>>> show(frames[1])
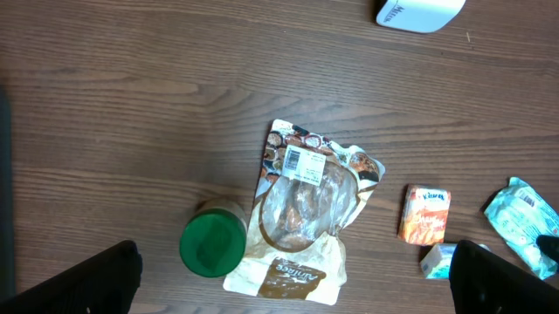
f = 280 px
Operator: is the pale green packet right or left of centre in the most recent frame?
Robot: right
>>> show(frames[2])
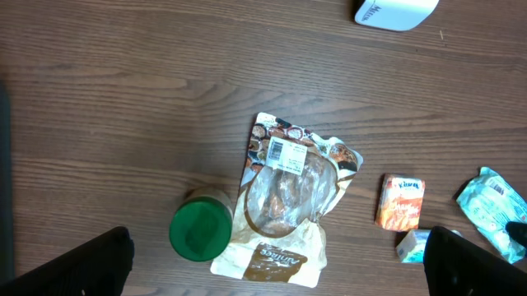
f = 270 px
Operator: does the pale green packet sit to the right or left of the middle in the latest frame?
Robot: right
